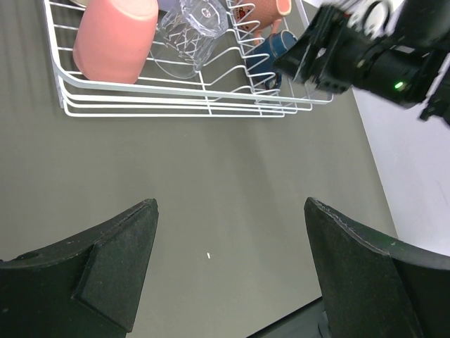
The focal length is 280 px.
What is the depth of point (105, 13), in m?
0.241
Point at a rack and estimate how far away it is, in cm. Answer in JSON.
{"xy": [185, 100], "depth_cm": 40.6}
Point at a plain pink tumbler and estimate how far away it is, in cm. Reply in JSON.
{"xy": [116, 32], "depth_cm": 25.2}
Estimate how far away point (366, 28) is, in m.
0.331
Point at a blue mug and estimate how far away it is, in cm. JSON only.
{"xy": [278, 42], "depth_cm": 43.6}
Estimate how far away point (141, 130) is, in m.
0.360
